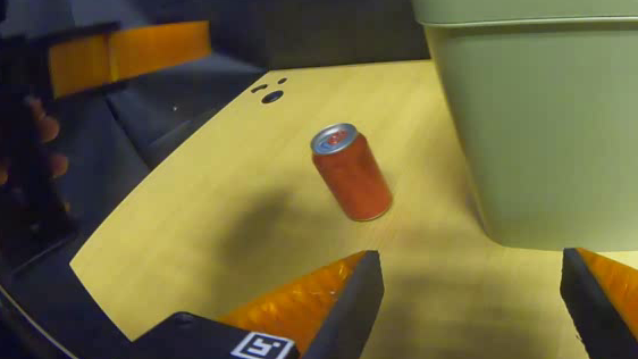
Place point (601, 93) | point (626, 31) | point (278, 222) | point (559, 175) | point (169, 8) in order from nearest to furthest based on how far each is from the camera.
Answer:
point (626, 31) → point (601, 93) → point (559, 175) → point (278, 222) → point (169, 8)

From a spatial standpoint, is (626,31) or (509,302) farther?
(509,302)

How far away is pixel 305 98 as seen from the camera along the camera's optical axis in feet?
2.421

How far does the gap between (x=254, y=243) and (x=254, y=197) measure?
10.3 cm

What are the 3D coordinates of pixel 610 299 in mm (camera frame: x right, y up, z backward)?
(85, -51, -85)

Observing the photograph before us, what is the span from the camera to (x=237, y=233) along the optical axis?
0.490 meters

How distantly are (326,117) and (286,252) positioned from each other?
0.310 metres

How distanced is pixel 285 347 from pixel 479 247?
0.897ft

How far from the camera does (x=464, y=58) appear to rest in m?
0.172

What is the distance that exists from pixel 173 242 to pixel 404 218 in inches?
14.28

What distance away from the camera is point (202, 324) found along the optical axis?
0.099 m

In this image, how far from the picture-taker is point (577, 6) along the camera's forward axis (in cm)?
11.2

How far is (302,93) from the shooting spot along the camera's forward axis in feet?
2.510

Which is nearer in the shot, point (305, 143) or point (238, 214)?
point (238, 214)

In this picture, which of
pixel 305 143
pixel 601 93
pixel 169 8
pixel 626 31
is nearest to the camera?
pixel 626 31

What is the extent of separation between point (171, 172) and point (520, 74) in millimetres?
698

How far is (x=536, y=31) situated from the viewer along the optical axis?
0.134 m

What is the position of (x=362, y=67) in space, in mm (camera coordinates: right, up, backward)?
(87, 268, -746)

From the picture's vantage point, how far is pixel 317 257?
40.2 cm

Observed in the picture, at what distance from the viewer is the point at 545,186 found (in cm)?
21.4

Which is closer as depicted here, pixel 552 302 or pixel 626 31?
pixel 626 31

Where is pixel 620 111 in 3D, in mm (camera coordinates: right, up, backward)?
(155, 35, -139)
